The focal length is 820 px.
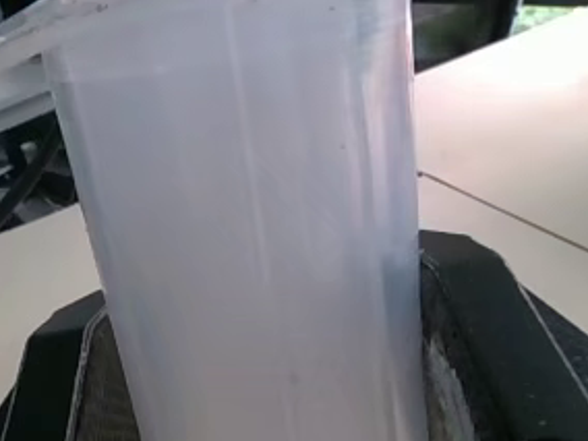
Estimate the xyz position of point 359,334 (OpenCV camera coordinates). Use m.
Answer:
(0.006, 0.011, 0.078)

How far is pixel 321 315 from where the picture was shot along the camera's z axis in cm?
7.6

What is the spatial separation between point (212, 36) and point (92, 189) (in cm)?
1.9

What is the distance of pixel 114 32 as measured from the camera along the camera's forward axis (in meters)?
0.07

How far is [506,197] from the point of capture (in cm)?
46.8

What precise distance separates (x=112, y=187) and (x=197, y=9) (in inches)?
0.72

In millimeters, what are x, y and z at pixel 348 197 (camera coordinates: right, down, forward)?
(5, -2, 74)

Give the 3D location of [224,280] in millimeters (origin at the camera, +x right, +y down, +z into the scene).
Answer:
(-6, 5, 74)

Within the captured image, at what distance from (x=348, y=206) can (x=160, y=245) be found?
0.68 inches

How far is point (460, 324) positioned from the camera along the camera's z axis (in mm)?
74

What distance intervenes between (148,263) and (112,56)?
1.9 centimetres

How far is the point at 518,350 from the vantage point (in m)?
0.07

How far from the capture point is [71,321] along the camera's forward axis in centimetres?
8.3

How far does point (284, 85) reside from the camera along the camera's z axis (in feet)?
0.23

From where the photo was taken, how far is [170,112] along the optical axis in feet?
0.23

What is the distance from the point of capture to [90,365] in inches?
3.05
